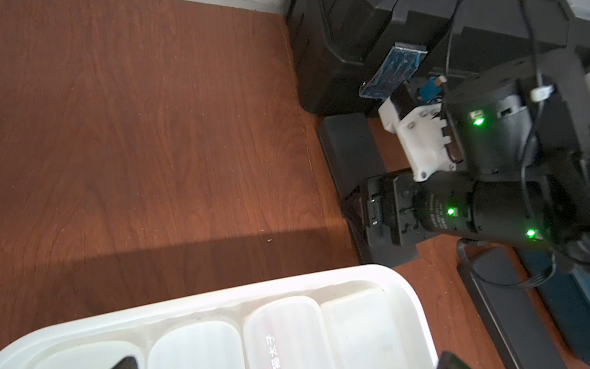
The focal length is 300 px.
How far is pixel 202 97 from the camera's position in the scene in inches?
14.95

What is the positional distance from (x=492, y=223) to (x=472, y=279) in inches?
8.40

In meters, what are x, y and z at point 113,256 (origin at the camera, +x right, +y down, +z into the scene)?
(-0.177, 0.066, 0.287)

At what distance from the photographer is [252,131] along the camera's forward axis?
385 mm

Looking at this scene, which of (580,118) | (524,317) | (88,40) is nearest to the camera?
(580,118)

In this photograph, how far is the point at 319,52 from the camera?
331 mm

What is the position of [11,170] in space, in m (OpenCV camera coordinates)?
(-0.274, -0.012, 0.285)

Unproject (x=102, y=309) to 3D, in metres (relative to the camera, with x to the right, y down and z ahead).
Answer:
(-0.177, 0.108, 0.269)

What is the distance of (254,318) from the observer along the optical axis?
0.865 ft

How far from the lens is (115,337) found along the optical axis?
0.225 metres

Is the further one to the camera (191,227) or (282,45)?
(282,45)

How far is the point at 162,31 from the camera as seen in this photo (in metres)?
0.394

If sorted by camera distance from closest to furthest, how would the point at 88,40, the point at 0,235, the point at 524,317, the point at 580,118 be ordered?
the point at 580,118 < the point at 0,235 < the point at 88,40 < the point at 524,317

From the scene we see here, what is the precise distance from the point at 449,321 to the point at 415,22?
334 mm

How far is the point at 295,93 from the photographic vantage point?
42.8cm

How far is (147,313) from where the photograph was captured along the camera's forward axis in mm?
225

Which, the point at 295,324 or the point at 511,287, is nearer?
the point at 295,324

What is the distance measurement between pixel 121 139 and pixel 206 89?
11.7cm

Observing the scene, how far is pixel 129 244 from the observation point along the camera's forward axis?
0.968 ft

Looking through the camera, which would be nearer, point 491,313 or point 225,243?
point 225,243

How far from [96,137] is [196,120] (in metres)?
0.106

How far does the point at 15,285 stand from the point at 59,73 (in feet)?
0.702

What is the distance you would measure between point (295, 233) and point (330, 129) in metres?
0.137
